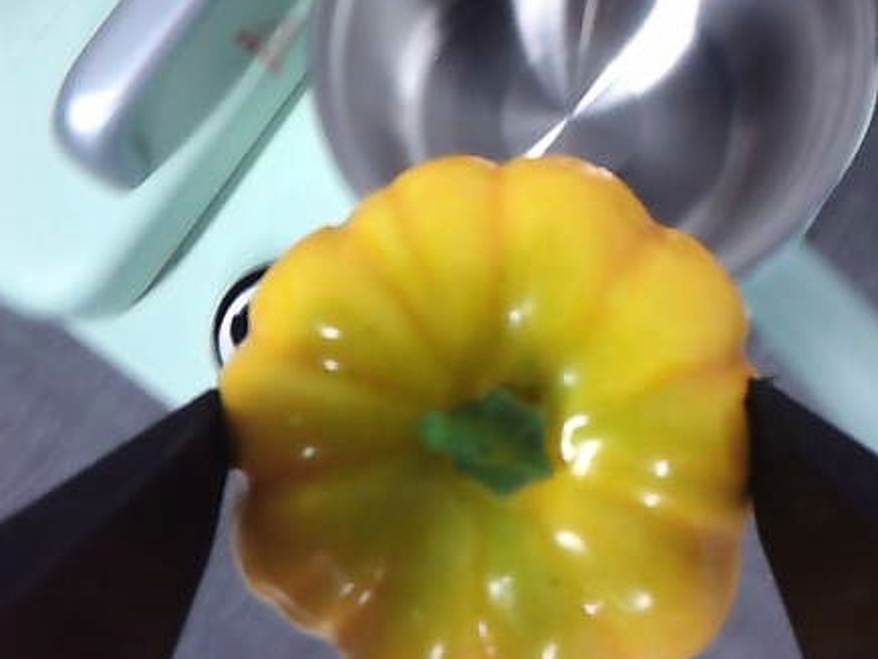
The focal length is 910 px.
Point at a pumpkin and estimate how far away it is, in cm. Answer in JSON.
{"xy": [488, 414], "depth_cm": 10.6}
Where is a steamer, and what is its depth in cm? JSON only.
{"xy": [599, 1], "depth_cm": 32.7}
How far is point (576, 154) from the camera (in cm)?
33.7
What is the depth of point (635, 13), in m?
0.324
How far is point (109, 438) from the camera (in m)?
0.380
